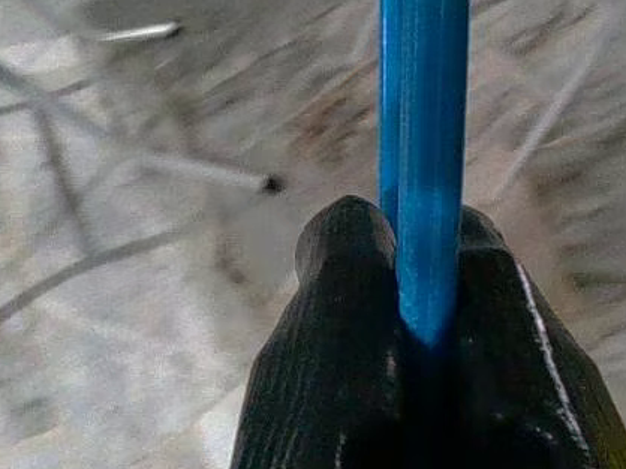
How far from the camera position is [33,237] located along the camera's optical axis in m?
0.961

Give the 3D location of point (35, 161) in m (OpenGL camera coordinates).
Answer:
(-0.468, 0.125, -1.044)

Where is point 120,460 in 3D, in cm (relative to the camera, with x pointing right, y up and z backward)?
(-23.9, -28.1, -78.3)

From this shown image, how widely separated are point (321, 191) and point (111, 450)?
461 mm

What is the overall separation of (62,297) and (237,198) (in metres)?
0.292

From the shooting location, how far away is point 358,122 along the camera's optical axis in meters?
1.020

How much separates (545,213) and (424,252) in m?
0.901

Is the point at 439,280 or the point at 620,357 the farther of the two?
the point at 620,357

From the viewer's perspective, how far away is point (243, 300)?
0.876 meters

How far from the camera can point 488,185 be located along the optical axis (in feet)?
3.047

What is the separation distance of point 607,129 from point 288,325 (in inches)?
41.01

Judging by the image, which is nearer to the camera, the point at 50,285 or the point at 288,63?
the point at 50,285

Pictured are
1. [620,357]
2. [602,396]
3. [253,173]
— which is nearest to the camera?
[602,396]

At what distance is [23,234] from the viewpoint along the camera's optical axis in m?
0.967

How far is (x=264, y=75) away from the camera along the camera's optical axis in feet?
3.621

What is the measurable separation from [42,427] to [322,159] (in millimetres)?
548

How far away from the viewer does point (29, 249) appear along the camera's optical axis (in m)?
0.951

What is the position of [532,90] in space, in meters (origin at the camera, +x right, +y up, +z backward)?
(0.383, 0.250, -1.025)

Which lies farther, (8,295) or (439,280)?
(8,295)

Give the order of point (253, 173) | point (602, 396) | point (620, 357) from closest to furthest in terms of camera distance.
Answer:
1. point (602, 396)
2. point (620, 357)
3. point (253, 173)

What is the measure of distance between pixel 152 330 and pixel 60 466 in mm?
197

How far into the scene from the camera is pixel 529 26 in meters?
1.115

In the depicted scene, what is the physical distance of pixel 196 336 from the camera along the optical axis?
857 mm
